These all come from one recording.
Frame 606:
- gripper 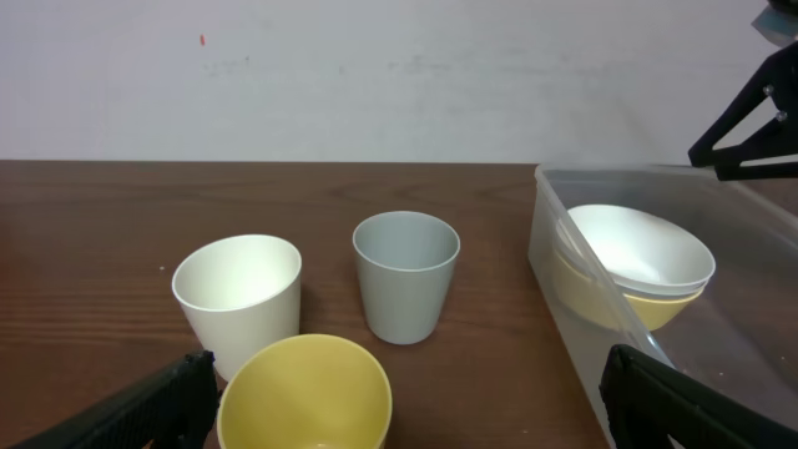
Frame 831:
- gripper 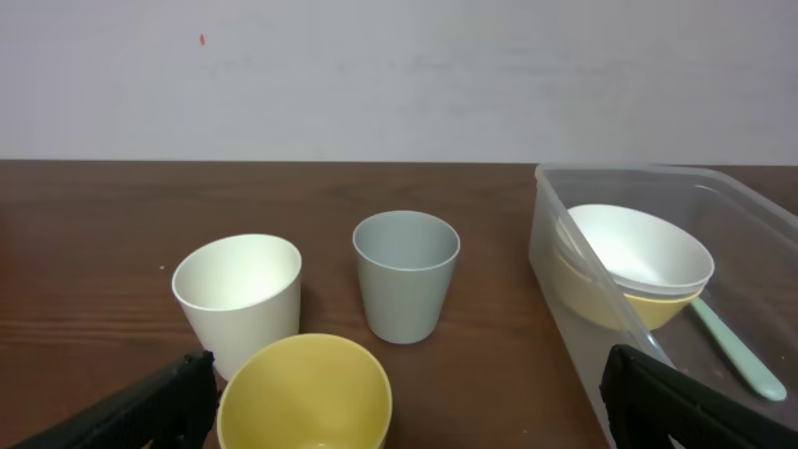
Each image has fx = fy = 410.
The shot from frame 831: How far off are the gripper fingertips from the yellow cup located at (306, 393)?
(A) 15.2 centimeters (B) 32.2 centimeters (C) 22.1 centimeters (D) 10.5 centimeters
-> (A) 15.2 centimeters
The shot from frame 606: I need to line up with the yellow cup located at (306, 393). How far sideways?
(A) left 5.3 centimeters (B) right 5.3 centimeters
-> (A) left 5.3 centimeters
